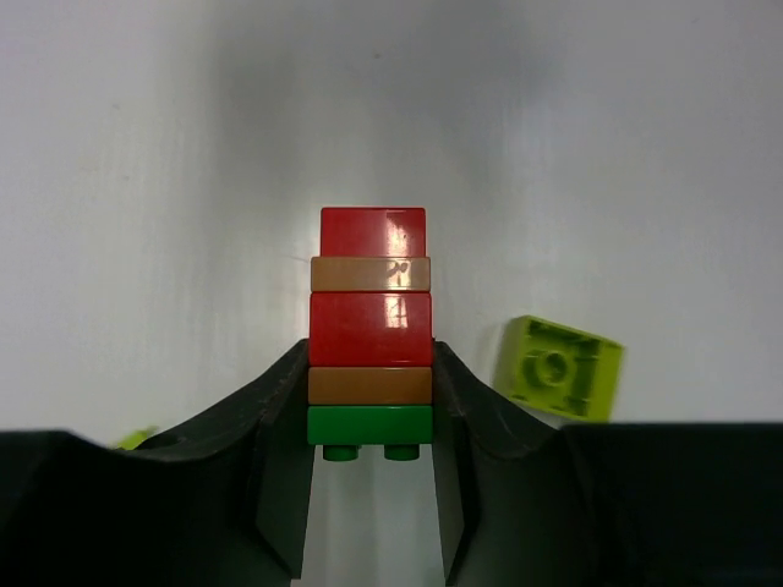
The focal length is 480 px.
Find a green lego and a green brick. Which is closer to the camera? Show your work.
Green lego: pixel (558, 369), depth ≈ 17.4 cm
Green brick: pixel (333, 424), depth ≈ 11.9 cm
Comparison: 11.9 < 17.4
Answer: green brick
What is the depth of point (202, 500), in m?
0.057
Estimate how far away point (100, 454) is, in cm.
4.1
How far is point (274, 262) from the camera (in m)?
0.187
